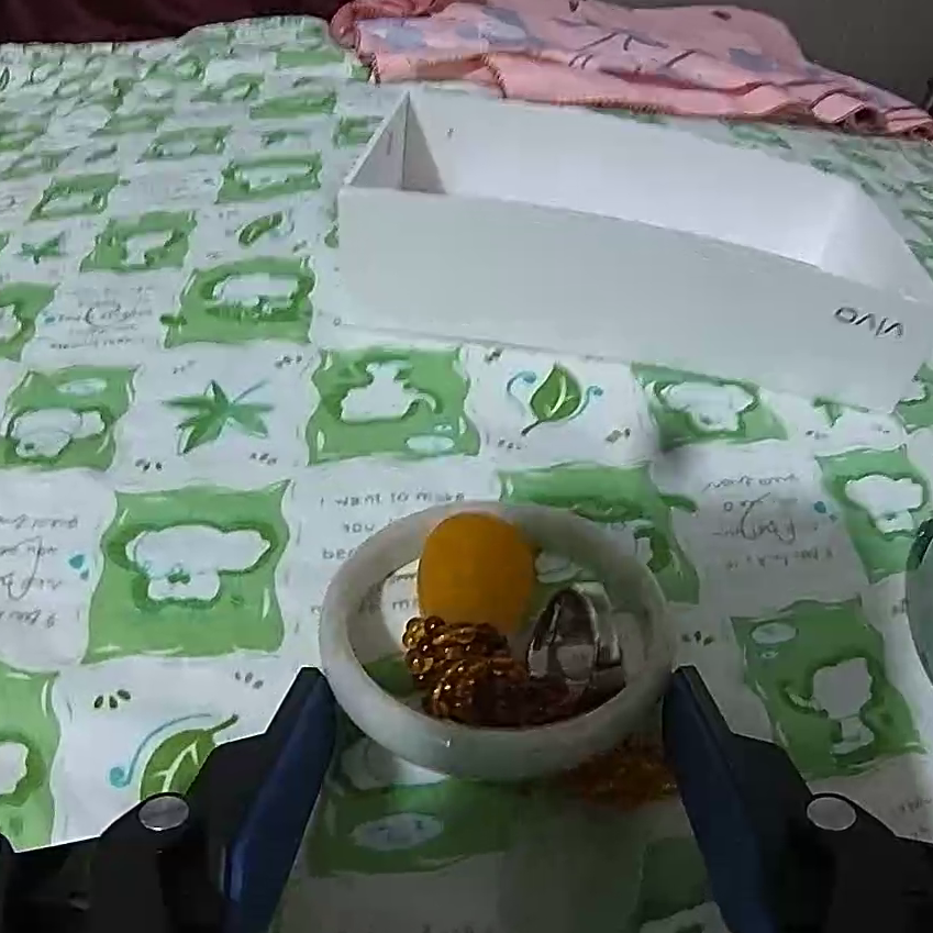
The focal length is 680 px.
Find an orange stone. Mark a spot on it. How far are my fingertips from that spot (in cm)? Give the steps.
Where the fingertips would meet: pixel (499, 686), depth ≈ 13.1 cm
Orange stone: pixel (477, 574), depth ≈ 12.3 cm
Ahead = object depth − fingertip depth = 12.3 − 13.1 = -0.8 cm
Right of the fingertips ≈ -0.4 cm
Down from the fingertips ≈ -2.3 cm
Straight-line distance = √(ahead² + right² + down²) = √((-0.8)² + (-0.4)² + (-2.3)²) = 2.5 cm
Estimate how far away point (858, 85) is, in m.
0.51
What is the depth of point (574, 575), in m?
0.14
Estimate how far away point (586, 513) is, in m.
0.16
